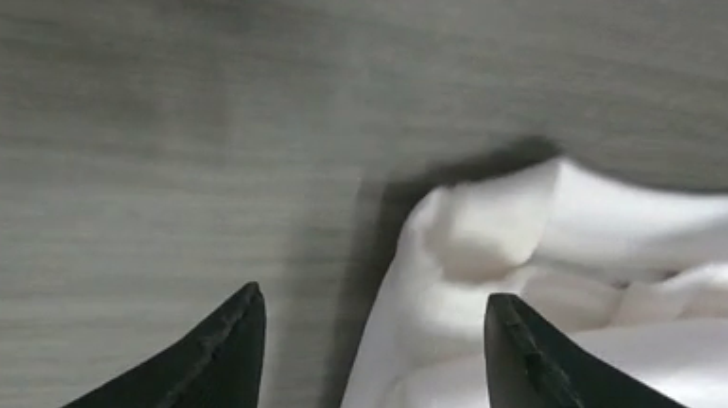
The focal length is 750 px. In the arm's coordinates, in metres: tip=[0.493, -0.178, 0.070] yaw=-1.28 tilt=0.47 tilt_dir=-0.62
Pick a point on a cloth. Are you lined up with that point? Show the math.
Cloth: pixel (725, 299)
Spot straight below the gripper: (307, 172)
Offset right in the picture ≈ 0.143 m
Offset up in the picture ≈ -0.075 m
Picture right, in the arm's axes = (cos(yaw), sin(yaw)) = (cos(-1.28), sin(-1.28)) = (0.287, -0.958)
Picture up, in the arm's axes = (-sin(yaw), cos(yaw)) = (0.958, 0.287)
Move = offset right × picture right + offset up × picture up = 0.143 × (0.287, -0.958) + (-0.075) × (0.958, 0.287) = (-0.031, -0.159) m
Target = tip + move = (0.493, -0.178) + (-0.031, -0.159) = (0.462, -0.337) m
Length of the move = √((-0.031)² + (-0.159)²) = 0.162 m
Lined up (within 0.02 m)? 0.162 ≥ 0.02, so no
